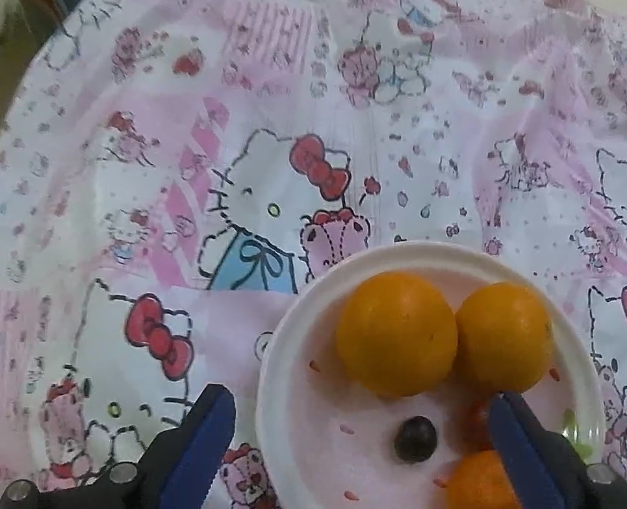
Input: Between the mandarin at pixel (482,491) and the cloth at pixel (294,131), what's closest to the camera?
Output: the mandarin
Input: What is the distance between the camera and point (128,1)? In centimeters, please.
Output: about 28.8 cm
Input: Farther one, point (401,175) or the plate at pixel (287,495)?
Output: point (401,175)
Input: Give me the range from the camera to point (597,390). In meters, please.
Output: about 0.186 m
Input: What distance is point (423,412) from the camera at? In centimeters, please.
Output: about 20.3 cm
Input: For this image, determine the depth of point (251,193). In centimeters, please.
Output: about 26.3 cm
